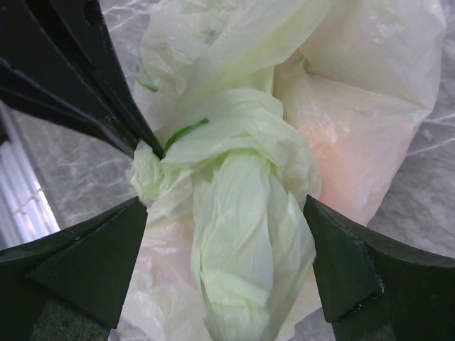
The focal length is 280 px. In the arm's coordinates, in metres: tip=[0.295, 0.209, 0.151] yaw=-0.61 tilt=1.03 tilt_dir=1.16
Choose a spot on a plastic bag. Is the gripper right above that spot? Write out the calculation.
Plastic bag: at (334, 103)
Where the gripper would land: (223, 203)
Error right in the image ≈ 0.060 m
Error up in the image ≈ 0.064 m
Image right, in the arm's axes = (cos(yaw), sin(yaw)) = (cos(-0.61), sin(-0.61)) = (0.820, -0.573)
Image up, in the arm's axes = (-sin(yaw), cos(yaw)) = (0.573, 0.820)
Move = error right × image right + error up × image up = 0.060 × (0.820, -0.573) + 0.064 × (0.573, 0.820) = (0.086, 0.018) m
Goal = tip + move = (0.295, 0.209) + (0.086, 0.018) = (0.381, 0.227) m
Distance to move = √(0.086² + 0.018²) = 0.088 m
Lined up (within 0.02 m)? 0.088 ≥ 0.02, so no
